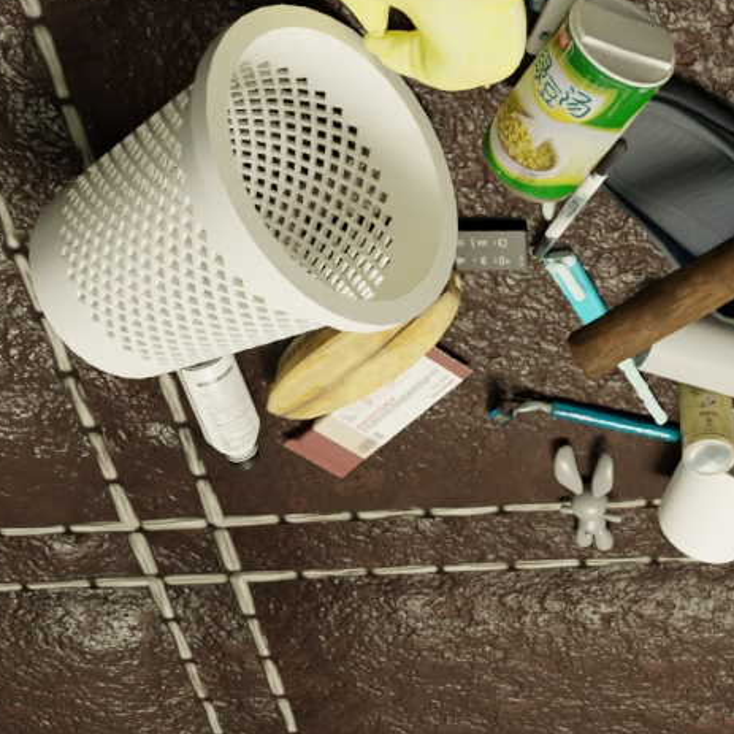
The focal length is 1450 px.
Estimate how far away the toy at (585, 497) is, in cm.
112.5
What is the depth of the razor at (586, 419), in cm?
107.8
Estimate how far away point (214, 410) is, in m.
1.04
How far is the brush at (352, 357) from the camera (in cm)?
101.0
